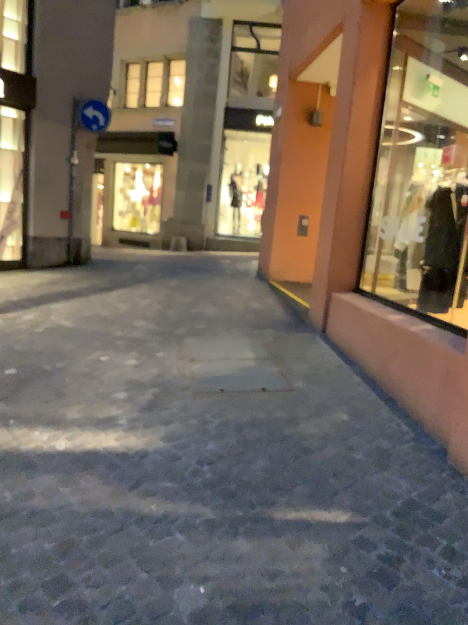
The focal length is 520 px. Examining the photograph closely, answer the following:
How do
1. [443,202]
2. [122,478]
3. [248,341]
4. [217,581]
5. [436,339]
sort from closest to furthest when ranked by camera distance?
[217,581] → [122,478] → [436,339] → [443,202] → [248,341]

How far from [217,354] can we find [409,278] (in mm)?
1721

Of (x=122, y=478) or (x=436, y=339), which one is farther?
(x=436, y=339)

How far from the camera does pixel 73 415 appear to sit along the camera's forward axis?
3176 mm

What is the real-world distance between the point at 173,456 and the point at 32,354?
213 centimetres

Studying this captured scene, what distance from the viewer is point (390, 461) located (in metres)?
2.74

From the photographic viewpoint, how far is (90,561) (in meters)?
1.91

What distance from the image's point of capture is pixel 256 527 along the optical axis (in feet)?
7.05

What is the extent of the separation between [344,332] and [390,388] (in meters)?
1.04

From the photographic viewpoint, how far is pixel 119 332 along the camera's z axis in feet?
16.3

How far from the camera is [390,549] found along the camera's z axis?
206 centimetres

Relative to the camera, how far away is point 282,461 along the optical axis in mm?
2697

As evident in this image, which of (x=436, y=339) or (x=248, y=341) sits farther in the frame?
(x=248, y=341)

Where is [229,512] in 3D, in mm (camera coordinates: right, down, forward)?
(-17, 884, 2242)

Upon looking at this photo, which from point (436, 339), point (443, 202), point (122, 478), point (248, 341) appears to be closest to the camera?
point (122, 478)

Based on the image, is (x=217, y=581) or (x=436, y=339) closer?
(x=217, y=581)

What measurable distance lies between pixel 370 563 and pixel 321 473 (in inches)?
25.4

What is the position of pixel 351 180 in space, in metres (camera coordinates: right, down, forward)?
(1.10, -1.17, 4.90)

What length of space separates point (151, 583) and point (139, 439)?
1121 mm

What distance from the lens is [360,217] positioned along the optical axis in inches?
195

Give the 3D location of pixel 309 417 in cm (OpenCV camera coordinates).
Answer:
(47, 69, 325)

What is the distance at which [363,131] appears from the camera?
482 centimetres

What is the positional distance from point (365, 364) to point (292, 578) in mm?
2399
